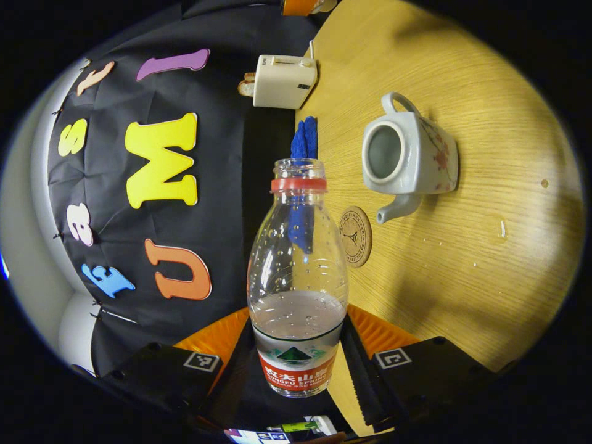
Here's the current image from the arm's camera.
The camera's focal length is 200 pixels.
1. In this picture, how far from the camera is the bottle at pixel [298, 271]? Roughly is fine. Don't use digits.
nine centimetres
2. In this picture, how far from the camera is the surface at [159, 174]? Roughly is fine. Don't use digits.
fifty-two centimetres
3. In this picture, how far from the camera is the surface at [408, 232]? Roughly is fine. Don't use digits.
eighteen centimetres
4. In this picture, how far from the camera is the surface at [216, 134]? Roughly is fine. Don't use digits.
fifty-four centimetres
